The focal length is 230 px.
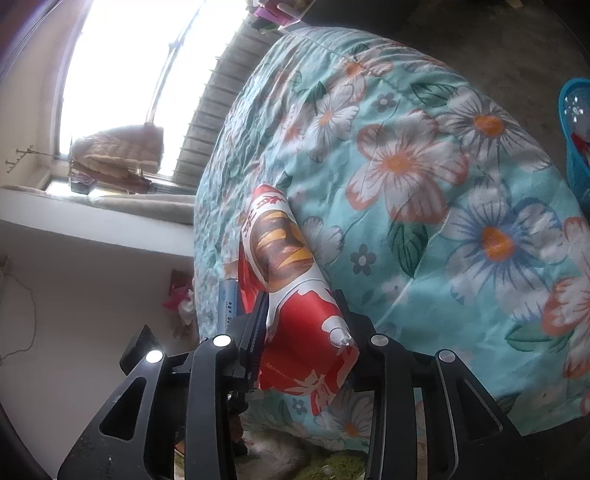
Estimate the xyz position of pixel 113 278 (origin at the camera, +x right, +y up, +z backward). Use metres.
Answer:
(-1.209, -0.229, -1.070)

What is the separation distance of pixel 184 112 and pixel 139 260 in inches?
60.33

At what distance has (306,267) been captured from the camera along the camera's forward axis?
120mm

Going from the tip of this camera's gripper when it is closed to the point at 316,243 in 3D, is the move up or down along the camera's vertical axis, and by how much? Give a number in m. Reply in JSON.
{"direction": "up", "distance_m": 0.036}

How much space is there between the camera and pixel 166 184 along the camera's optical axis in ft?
5.595

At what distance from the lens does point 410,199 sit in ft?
0.352

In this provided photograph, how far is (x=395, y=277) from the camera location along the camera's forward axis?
0.114 meters

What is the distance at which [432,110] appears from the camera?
0.315 feet

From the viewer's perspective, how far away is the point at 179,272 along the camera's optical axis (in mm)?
1321

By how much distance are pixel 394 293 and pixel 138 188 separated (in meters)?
2.094

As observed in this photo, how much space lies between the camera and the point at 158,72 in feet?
4.365

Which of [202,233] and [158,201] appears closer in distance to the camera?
[202,233]

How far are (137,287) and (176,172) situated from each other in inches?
60.59

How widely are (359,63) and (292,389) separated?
0.238m

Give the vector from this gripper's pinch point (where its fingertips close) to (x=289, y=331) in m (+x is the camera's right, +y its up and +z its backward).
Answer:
(-0.007, -0.006, 0.025)

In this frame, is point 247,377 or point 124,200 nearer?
point 247,377

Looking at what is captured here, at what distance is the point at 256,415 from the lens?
0.223 metres

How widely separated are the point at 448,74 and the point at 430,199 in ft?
0.307

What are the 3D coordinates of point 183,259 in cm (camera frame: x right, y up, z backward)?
(-74.0, -10.1, -128.1)

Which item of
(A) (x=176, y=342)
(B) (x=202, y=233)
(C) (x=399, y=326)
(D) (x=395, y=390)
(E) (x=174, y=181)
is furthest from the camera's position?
(E) (x=174, y=181)

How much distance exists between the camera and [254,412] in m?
0.222

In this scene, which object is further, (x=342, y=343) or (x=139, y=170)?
(x=139, y=170)

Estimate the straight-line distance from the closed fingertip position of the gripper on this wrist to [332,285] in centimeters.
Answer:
2.8

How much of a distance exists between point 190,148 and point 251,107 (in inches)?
87.84

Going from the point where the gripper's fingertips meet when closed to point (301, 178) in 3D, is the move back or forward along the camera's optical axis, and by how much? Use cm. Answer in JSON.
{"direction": "forward", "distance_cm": 5.9}

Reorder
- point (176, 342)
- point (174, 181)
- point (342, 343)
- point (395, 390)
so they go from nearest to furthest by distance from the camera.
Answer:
point (395, 390), point (342, 343), point (176, 342), point (174, 181)

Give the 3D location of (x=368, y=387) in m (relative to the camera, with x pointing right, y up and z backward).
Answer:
(0.026, -0.056, -0.072)
